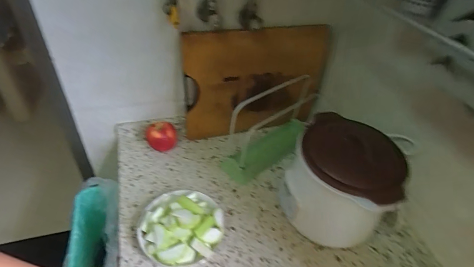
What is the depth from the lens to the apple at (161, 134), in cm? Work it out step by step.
Opposite edges: (145, 136), (177, 136)
Actual size across the view ≈ 8.5 cm
Size in pixels = 177 - 145 = 32 px
Focal length ≈ 290 px
Distance from the camera = focal length * actual size / size in pixels = 290 * 8.5 / 32 = 77.0 cm
